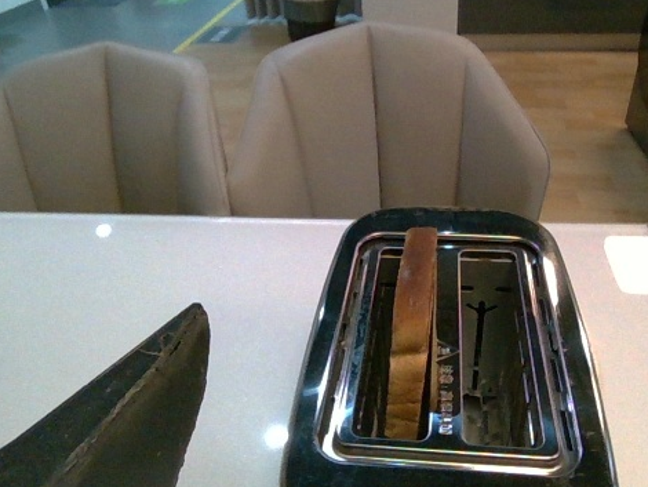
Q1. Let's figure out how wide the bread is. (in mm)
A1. 20 millimeters

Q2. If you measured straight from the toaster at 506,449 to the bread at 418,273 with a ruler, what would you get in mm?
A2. 97 millimeters

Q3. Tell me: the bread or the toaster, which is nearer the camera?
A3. The toaster

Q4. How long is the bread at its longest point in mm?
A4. 120 millimeters

